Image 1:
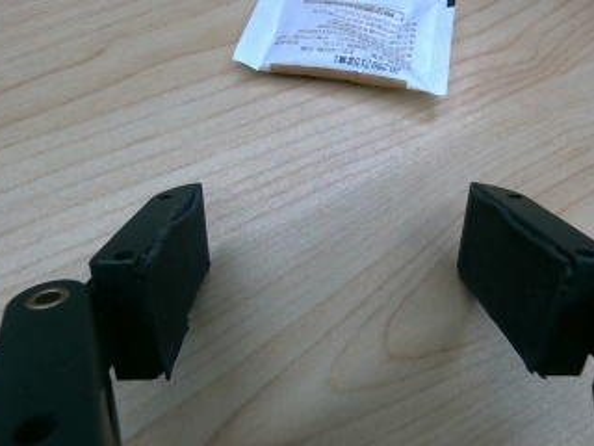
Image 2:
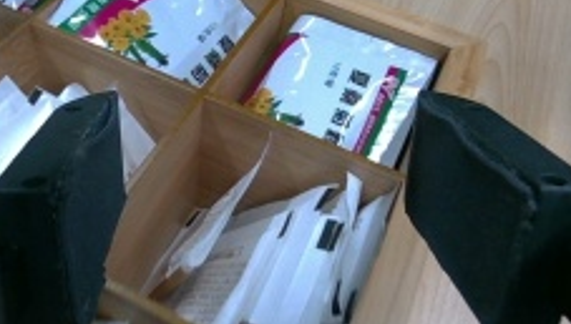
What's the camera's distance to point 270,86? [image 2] 20.6cm
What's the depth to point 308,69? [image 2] 20.9cm
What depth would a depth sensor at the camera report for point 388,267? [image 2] 14.6cm
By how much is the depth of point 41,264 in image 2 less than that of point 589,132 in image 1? 4.9cm
